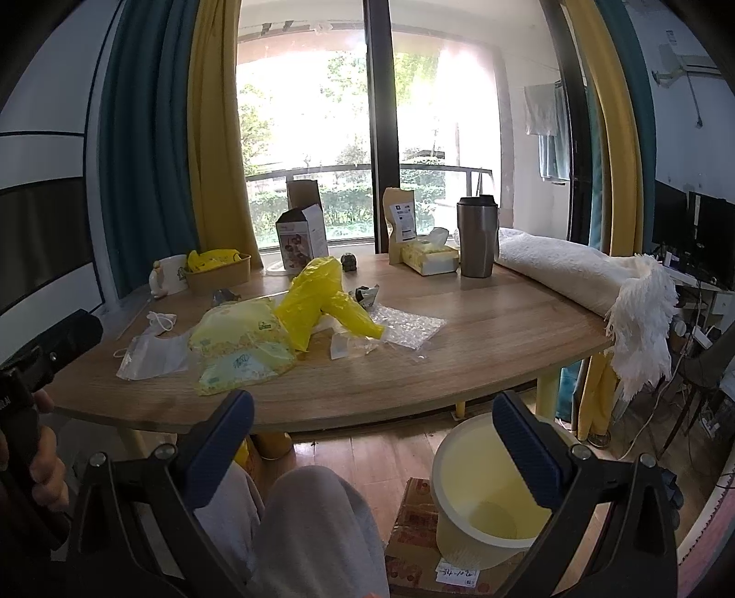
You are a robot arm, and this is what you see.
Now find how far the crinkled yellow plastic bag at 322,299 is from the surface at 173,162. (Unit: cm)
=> That's roughly 61.6 centimeters.
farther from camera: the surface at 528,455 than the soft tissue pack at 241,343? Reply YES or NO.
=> NO
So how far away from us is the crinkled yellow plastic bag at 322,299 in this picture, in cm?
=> 33.4 centimeters, roughly.
